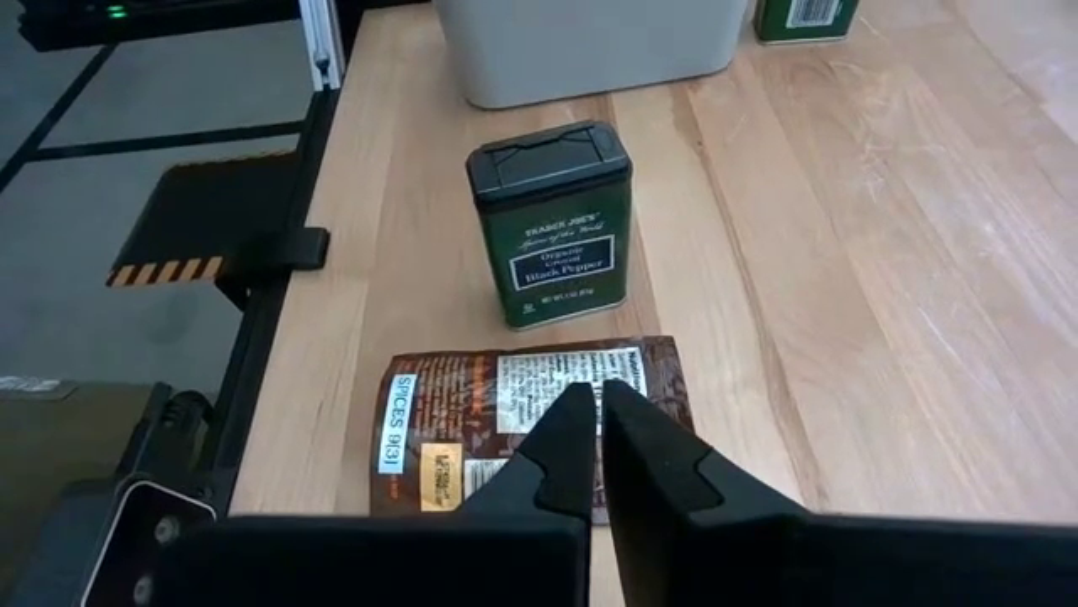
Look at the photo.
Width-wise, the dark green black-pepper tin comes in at 6 centimetres.
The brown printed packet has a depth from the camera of 21 centimetres.
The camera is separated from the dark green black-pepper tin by 21 centimetres.
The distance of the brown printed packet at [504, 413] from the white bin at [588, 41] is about 22 centimetres.
